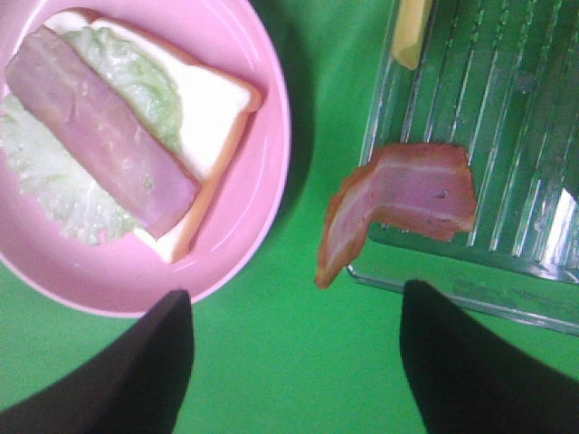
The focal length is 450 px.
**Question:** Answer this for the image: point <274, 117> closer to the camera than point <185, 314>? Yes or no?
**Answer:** no

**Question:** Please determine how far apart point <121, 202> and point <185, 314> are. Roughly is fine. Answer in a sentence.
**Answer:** It's about 16 centimetres.

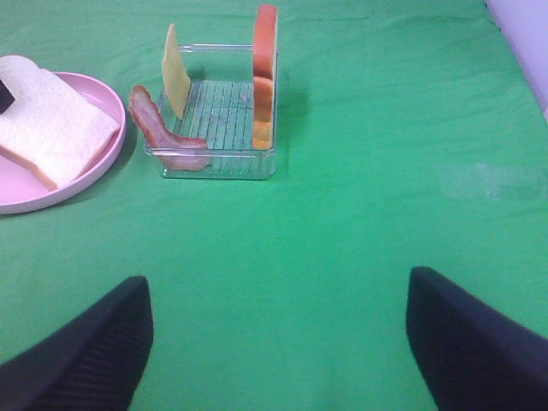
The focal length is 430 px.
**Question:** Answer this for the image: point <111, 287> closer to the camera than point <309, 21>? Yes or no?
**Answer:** yes

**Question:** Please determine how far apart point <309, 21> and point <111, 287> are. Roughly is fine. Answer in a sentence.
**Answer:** It's about 50 centimetres.

